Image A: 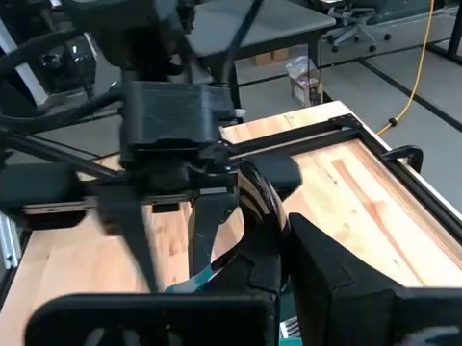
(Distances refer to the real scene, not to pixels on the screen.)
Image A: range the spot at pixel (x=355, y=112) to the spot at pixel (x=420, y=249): 213.5 cm.
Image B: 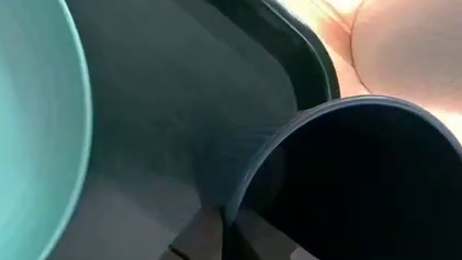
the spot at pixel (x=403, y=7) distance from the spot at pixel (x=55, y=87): 20.5 cm.
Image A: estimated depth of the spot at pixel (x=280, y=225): 9.3 cm.
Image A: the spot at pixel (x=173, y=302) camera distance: 3.5 cm.
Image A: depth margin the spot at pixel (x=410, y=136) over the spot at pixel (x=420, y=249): 157.0 cm.
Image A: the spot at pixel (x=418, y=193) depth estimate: 54.1 cm.
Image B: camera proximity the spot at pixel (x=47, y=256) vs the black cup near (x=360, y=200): The black cup near (x=360, y=200).
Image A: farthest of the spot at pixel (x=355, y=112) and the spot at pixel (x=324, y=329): The spot at pixel (x=355, y=112).
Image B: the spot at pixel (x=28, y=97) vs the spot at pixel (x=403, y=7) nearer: The spot at pixel (x=28, y=97).
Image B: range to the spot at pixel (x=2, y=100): 18.6 cm.
